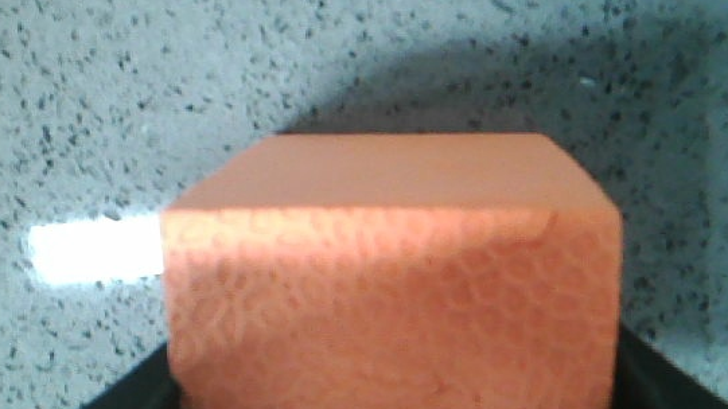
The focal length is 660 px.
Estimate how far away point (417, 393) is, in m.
0.088
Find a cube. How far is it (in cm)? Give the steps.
Location: (390, 315)
Opposite edges: (167, 318), (618, 318)
Apparent span = 618 − 167 = 451 px
Actual span ≈ 5.8 cm
Distance = focal length × actual span ÷ apparent span = 660 × 5.8 ÷ 451 = 8.5 cm
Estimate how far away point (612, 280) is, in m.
0.085
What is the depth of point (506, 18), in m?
0.141
